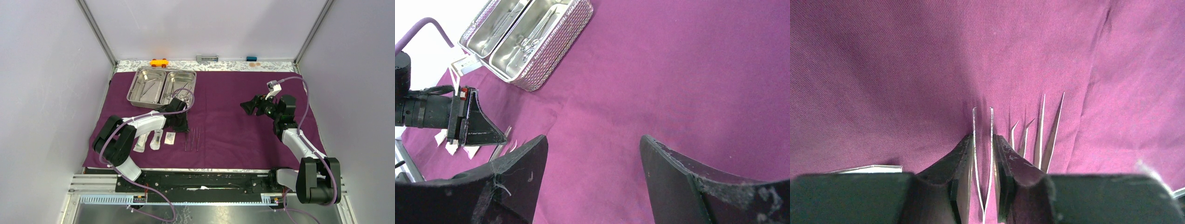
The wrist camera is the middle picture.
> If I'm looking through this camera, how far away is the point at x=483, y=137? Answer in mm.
353 mm
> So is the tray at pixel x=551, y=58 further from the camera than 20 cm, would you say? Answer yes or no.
yes
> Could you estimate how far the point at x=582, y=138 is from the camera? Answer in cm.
33.6 cm
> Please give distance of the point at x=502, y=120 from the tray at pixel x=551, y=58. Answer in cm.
17.5 cm
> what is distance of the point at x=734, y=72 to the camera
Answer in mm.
268 mm
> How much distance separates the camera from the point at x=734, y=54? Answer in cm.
27.7 cm
